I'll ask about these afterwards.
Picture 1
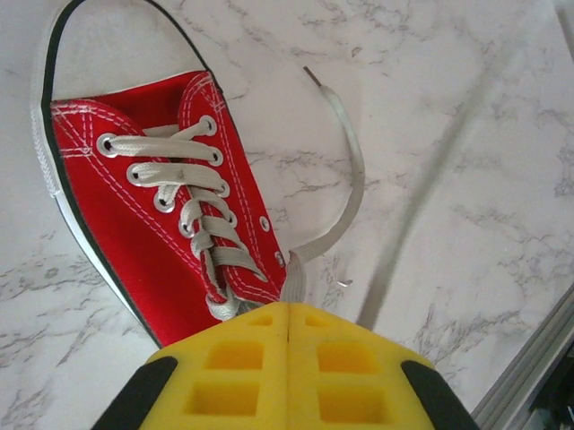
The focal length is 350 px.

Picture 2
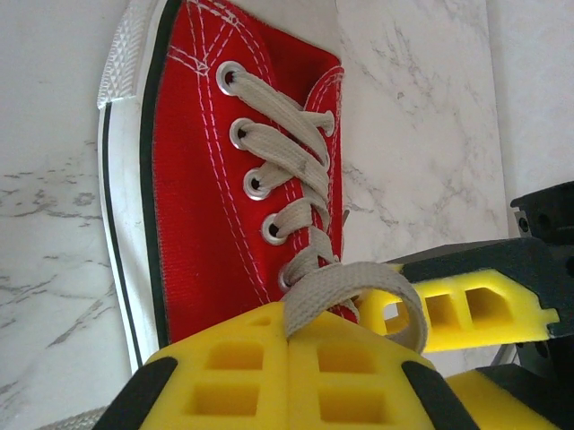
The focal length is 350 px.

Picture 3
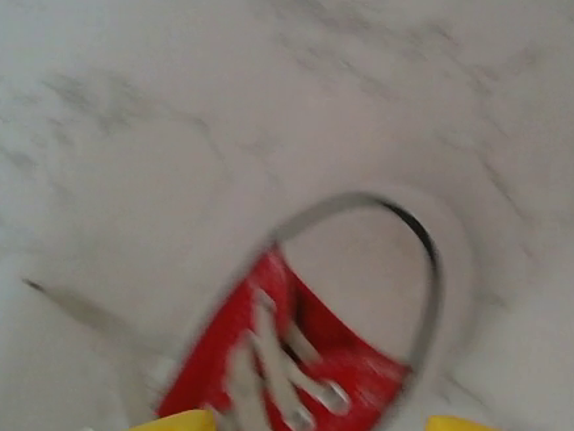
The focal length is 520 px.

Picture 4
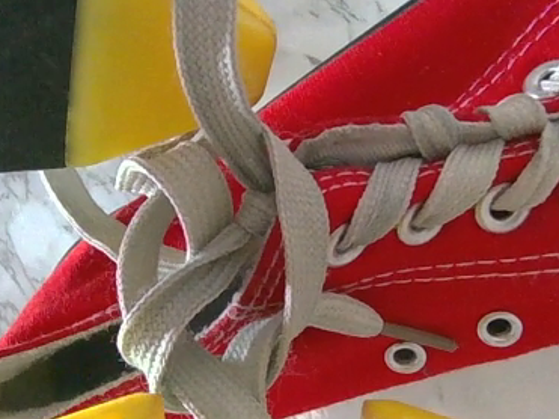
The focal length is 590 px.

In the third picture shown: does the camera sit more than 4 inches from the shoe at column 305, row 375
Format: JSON {"estimate": true}
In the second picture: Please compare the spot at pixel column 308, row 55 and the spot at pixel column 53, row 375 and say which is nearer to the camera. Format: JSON {"estimate": "spot at pixel column 53, row 375"}
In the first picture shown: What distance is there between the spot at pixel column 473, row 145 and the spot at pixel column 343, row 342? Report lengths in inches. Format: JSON {"estimate_in": 13.2}
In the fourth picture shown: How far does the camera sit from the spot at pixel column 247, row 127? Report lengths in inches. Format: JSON {"estimate_in": 3.6}
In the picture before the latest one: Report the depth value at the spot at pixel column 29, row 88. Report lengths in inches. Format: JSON {"estimate_in": 13.4}
